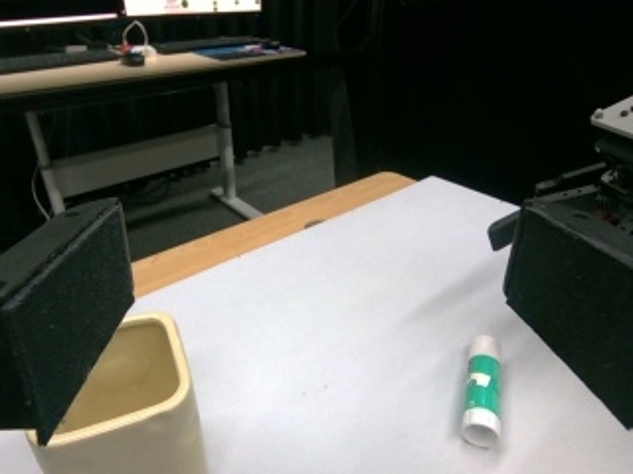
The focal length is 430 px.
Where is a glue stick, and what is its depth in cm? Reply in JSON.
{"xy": [481, 409], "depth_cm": 30.6}
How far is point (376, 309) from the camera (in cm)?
43.8
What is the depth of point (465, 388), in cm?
35.0
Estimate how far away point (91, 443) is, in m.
0.20
